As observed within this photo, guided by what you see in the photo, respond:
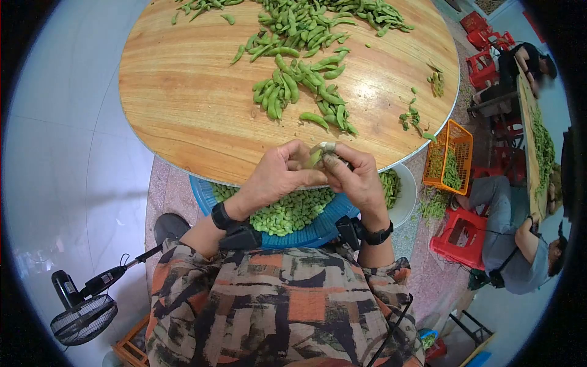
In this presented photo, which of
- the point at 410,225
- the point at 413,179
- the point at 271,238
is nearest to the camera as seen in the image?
the point at 271,238

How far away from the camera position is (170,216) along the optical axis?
45.58 inches

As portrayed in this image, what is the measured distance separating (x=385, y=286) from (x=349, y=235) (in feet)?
0.40

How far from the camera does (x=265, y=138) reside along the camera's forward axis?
336mm

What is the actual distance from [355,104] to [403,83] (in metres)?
0.14

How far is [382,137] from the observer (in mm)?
331

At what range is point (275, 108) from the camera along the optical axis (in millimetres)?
323

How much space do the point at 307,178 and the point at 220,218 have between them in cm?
14.8

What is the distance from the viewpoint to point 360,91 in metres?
0.33

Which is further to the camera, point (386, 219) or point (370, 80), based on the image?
point (370, 80)

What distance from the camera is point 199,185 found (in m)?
0.40

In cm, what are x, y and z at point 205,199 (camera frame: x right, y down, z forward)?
(-19.1, 5.5, 39.0)

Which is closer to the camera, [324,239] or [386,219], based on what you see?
[386,219]

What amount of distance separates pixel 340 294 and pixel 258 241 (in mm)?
152

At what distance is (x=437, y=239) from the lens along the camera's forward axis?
105.9 cm

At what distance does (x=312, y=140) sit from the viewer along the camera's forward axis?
1.091 ft

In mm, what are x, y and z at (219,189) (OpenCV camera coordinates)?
(-170, 32, 422)

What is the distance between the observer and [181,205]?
111.0cm

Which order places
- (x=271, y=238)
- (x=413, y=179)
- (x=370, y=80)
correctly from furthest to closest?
(x=413, y=179)
(x=271, y=238)
(x=370, y=80)

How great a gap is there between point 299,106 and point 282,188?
16.7 centimetres

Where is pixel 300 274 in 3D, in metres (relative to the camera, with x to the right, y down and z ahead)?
(0.016, 0.160, 0.273)

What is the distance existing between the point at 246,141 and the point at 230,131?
1.45 inches

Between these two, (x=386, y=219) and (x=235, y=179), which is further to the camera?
(x=235, y=179)
